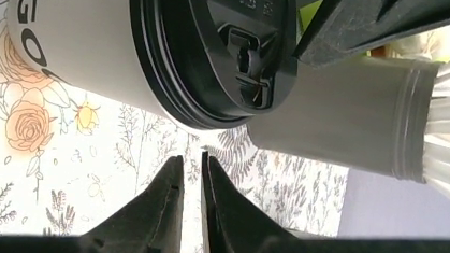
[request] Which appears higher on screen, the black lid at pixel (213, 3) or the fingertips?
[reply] The black lid at pixel (213, 3)
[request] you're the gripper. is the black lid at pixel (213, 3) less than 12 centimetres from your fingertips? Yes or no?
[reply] Yes
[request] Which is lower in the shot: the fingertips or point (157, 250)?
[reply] Point (157, 250)
